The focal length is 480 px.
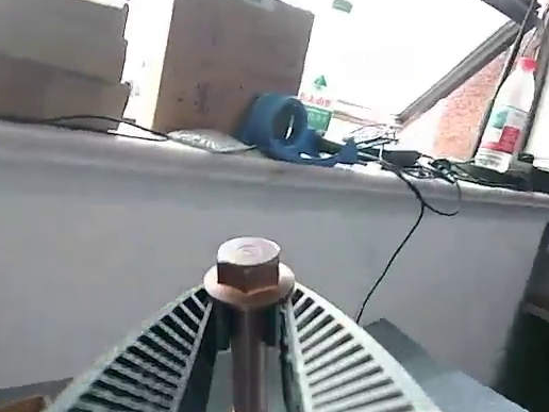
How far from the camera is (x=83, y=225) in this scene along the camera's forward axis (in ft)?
1.49

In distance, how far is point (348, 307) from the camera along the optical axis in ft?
2.52

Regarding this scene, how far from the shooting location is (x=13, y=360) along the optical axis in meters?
0.45

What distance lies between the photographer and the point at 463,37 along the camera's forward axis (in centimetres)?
135.9

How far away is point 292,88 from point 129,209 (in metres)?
0.25

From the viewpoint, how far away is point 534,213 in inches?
42.55

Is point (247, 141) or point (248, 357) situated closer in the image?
point (248, 357)

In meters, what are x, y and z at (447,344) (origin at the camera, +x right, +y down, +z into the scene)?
(0.354, 0.284, 1.012)

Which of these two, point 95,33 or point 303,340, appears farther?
point 95,33

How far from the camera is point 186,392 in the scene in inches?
3.52

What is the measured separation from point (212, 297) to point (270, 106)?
1.482 feet

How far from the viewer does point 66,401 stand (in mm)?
82

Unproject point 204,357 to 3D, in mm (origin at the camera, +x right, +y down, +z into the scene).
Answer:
(-15, 33, 106)

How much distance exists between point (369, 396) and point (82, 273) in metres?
0.44

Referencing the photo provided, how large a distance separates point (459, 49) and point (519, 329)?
0.76m

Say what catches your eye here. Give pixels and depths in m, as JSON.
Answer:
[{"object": "smooth shank", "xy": [248, 397], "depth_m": 0.131}]

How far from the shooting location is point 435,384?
70.1cm

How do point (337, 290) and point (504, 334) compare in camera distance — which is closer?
point (337, 290)
